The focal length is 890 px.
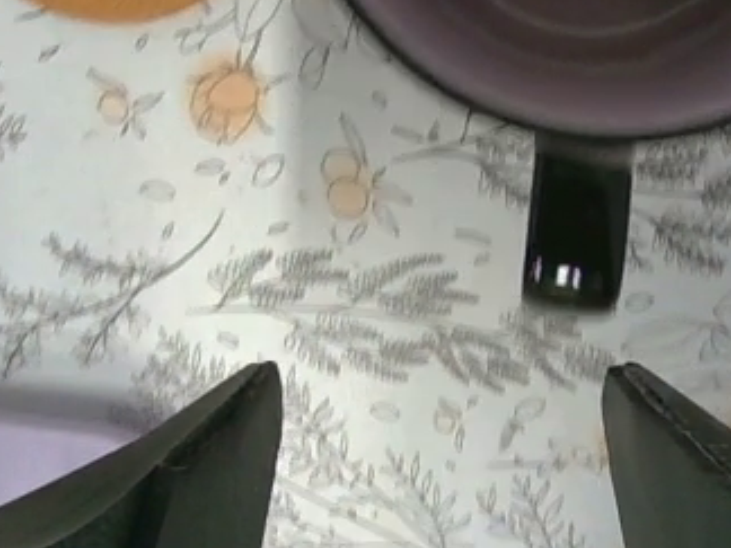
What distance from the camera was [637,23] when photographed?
7.26 inches

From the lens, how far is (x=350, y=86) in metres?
0.216

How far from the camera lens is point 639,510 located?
124 mm

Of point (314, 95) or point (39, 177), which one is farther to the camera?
point (39, 177)

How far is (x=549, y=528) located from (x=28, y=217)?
0.550 ft

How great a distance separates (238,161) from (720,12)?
0.396 feet

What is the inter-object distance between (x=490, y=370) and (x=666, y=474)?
127 millimetres

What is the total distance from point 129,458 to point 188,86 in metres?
0.141

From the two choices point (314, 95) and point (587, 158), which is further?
point (314, 95)

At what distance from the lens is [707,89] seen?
11.7cm

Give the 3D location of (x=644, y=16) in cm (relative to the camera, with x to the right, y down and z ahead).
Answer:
(6.0, -5.5, 18.4)

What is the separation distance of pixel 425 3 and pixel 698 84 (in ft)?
0.131

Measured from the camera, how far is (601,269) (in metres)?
0.133

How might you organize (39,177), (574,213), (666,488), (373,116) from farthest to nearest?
1. (39,177)
2. (373,116)
3. (574,213)
4. (666,488)

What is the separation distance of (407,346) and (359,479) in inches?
1.76

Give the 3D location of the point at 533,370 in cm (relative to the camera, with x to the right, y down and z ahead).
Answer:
(4.5, 2.6, 23.2)

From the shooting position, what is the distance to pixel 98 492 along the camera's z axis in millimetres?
91

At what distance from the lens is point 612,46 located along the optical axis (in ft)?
0.606

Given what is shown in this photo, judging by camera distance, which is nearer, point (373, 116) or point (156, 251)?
point (373, 116)

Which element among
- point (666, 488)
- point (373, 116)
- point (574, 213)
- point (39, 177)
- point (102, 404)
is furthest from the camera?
point (102, 404)

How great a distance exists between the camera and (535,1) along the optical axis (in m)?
0.190

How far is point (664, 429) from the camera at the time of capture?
108 millimetres

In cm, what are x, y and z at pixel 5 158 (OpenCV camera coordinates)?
(-9.4, -3.0, 24.1)
